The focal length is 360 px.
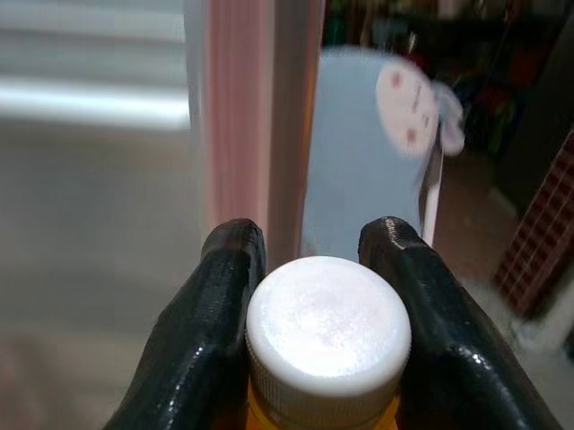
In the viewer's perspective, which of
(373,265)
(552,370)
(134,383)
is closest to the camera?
(134,383)

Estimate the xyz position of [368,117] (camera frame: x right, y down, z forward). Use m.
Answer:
(0.134, -0.151, 0.590)

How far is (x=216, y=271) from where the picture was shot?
0.222ft

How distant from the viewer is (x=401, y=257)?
73mm

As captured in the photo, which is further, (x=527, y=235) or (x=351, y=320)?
(x=527, y=235)

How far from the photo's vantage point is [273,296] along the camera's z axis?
0.214 feet

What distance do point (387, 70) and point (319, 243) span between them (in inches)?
11.90

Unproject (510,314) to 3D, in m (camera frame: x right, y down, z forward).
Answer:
(0.702, 0.327, 1.127)

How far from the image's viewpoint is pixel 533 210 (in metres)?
1.06

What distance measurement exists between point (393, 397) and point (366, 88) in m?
0.58

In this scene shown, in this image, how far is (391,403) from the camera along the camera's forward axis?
2.49 inches

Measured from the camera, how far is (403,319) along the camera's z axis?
0.06 meters

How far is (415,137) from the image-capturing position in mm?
599

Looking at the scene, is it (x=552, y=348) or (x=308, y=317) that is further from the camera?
(x=552, y=348)

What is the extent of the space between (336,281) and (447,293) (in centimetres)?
1.9

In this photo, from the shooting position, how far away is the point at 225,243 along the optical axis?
7.7cm

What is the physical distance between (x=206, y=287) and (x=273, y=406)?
2.3 cm

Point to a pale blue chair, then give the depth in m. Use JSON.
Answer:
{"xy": [368, 152], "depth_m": 0.593}

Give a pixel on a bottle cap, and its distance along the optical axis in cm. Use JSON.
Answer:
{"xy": [328, 328], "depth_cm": 6.0}
